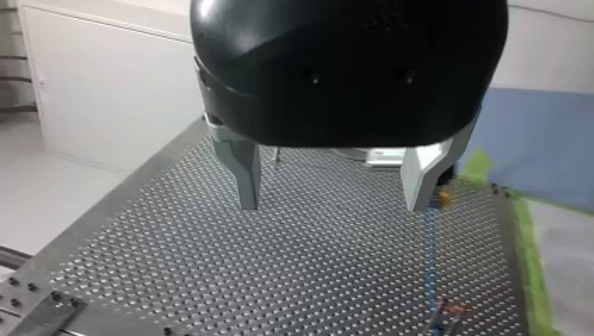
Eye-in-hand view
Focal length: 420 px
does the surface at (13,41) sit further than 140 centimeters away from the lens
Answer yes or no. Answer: Yes
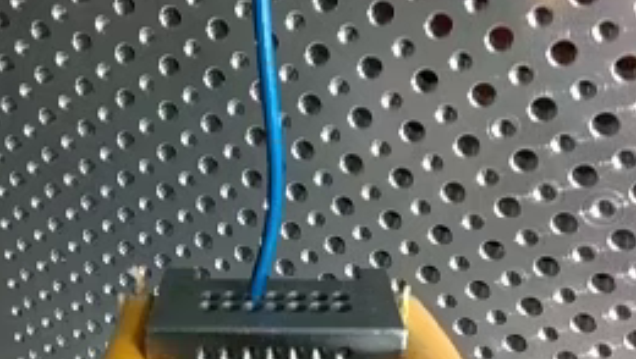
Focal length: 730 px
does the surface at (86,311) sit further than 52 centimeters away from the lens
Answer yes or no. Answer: No
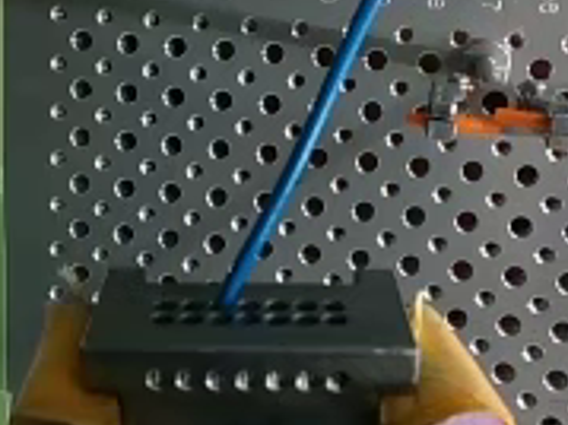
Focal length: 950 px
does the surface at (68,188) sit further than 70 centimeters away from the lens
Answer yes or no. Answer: No
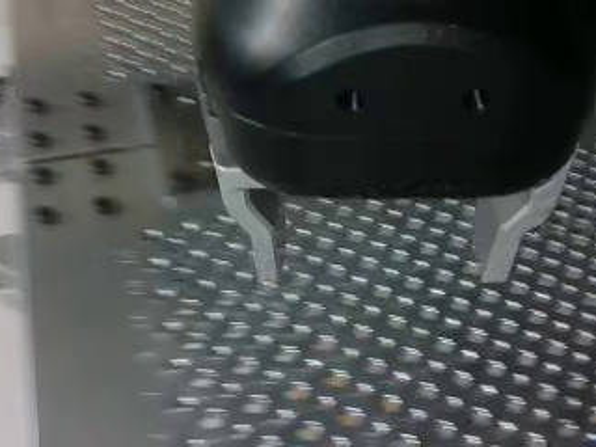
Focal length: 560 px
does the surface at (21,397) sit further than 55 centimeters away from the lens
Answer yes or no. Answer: No
